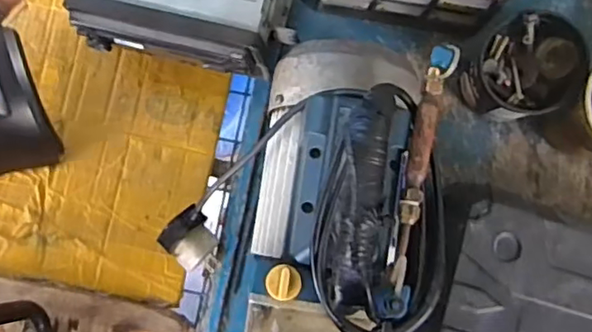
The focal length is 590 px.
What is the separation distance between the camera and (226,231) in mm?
601

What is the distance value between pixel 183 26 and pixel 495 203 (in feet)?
1.045

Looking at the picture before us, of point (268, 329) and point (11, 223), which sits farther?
point (11, 223)

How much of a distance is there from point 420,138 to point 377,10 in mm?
237

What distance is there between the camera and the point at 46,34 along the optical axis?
0.632 m

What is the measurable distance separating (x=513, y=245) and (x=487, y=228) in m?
0.028

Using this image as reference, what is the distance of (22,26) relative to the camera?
0.631 m

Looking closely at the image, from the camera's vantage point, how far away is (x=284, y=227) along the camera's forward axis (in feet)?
1.595

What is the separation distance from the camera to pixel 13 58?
1.718 ft

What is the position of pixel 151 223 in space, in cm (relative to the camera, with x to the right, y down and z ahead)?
(-15.0, 6.0, 61.5)

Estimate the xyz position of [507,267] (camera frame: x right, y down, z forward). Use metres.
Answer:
(0.183, 0.088, 0.515)

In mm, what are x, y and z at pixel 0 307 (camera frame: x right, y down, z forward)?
(-257, 123, 516)

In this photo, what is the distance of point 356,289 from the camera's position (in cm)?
36.9

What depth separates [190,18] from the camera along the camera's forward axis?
52.3 centimetres

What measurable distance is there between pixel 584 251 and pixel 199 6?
0.400m

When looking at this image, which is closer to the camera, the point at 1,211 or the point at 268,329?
the point at 268,329

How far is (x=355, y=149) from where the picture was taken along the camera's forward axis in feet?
1.250

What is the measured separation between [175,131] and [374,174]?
1.000 ft

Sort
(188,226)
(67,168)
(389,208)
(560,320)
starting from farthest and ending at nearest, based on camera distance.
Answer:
(67,168) → (188,226) → (560,320) → (389,208)

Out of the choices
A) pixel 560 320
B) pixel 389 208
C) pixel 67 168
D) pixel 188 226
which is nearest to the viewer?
pixel 389 208

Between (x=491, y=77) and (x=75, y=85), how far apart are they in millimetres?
426

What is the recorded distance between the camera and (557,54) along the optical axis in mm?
579
